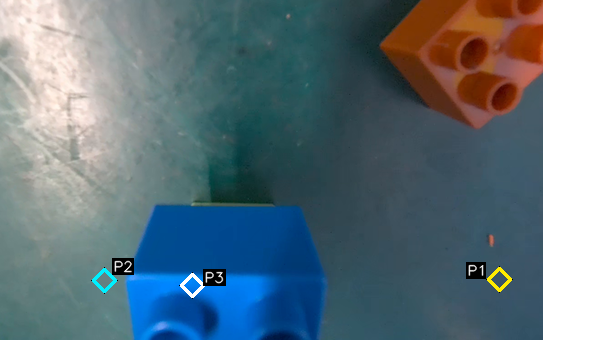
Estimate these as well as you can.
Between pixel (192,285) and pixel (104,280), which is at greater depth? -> pixel (104,280)
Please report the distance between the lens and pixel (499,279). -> approx. 16 centimeters
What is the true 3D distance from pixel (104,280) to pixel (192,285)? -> approx. 7 centimeters
